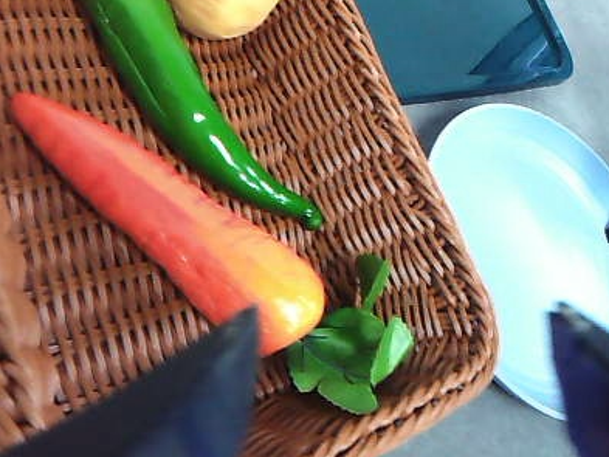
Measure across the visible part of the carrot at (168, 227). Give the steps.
Actual size: about 13.7 cm
Opposite edges: (16, 120), (311, 327)
Apparent size = sqrt((311 - 16)^2 + (327 - 120)^2) = 360 px
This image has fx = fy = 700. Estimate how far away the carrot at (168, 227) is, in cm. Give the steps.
Depth = focal length * actual size / apparent size = 700 * 13.7 / 360 = 26.6 cm
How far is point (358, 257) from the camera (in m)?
0.32
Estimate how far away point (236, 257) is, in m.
0.27
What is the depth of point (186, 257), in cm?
26.4
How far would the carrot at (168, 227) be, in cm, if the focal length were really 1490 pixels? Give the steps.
Depth = focal length * actual size / apparent size = 1490 * 13.7 / 360 = 56.7 cm
